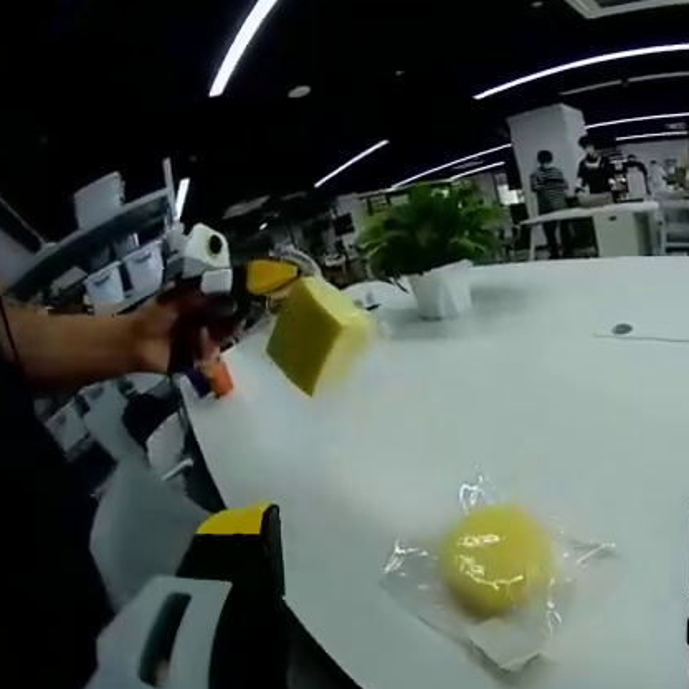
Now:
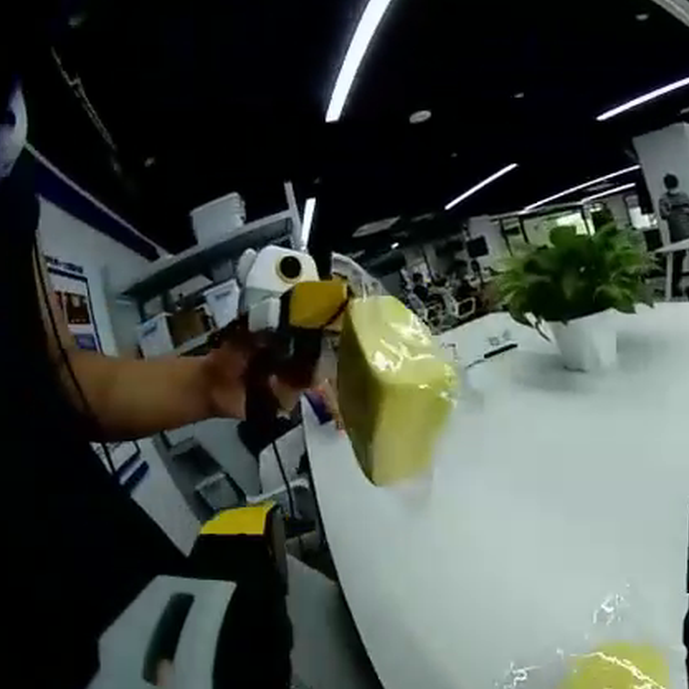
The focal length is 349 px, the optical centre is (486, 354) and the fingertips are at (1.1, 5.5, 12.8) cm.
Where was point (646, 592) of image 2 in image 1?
[508, 476]
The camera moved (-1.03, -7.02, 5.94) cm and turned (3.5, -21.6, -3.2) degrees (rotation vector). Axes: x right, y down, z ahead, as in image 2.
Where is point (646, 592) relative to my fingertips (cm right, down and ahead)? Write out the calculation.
In image 1: (508, 476)
Lens distortion: too large to triangulate
Depth by eye ≈ 23.5 cm
Right of the camera ≈ 14.4 cm
Down from the camera ≈ 21.5 cm
From the fingertips = (right, down, depth) - fingertips = (14.4, 21.5, 23.5) - (1.1, 5.5, 12.8) = (13.3, 16.0, 10.7) cm
Between the fingers? no
